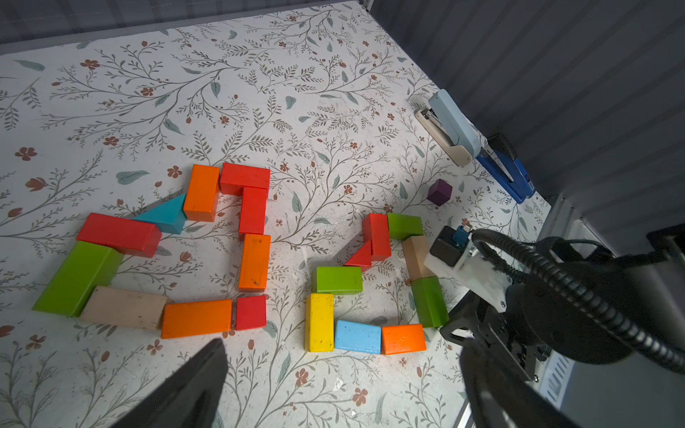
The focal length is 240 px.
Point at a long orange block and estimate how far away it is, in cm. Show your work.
Location: (203, 188)
Endpoints: (197, 220), (207, 166)
Size in the image = √((207 − 197)² + (220 − 166)²) = 55 px
Physical size ≈ 6.5 cm
Depth = focal length × physical size ÷ size in the image = 240 × 6.5 ÷ 55 = 28.4 cm
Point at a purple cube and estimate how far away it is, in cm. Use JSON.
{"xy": [441, 189], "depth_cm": 42.3}
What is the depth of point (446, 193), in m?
0.424
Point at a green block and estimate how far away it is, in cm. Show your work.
Location: (336, 280)
Endpoints: (313, 280), (361, 280)
Size in the image = 361 − 313 = 48 px
Physical size ≈ 6.3 cm
Depth = focal length × physical size ÷ size in the image = 240 × 6.3 ÷ 48 = 31.5 cm
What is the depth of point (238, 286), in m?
0.261
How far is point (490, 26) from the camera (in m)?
0.544
